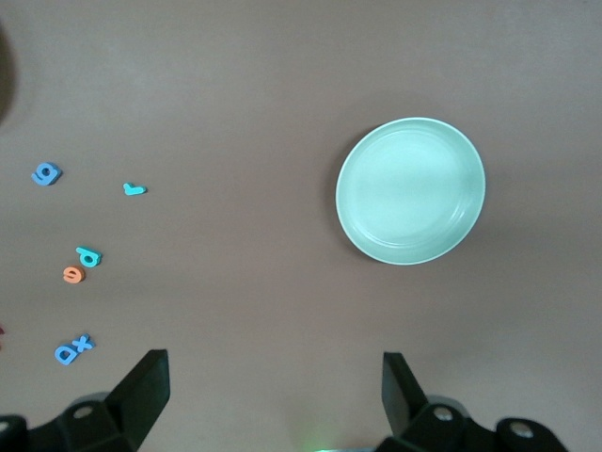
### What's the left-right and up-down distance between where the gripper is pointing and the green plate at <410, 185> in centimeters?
16.1 right / 7.7 up

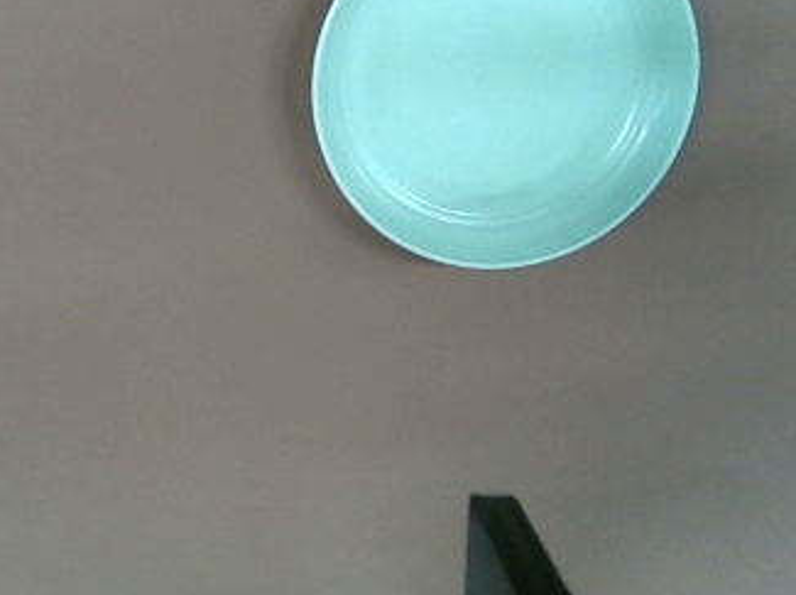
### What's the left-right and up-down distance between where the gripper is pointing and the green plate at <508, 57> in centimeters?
14.5 right / 8.0 up

